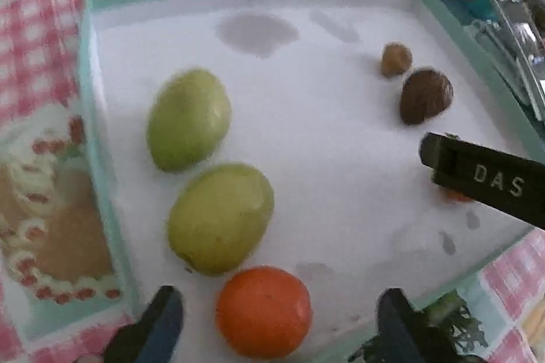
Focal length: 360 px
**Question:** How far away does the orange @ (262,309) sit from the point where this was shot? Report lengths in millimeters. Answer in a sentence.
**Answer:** The depth at the orange @ (262,309) is 128 millimetres.

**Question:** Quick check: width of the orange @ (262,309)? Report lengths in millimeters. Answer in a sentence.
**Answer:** The true width of the orange @ (262,309) is 38 millimetres.

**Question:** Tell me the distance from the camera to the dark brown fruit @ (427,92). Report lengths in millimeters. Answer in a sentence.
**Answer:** The dark brown fruit @ (427,92) lies at roughly 210 millimetres from the camera.

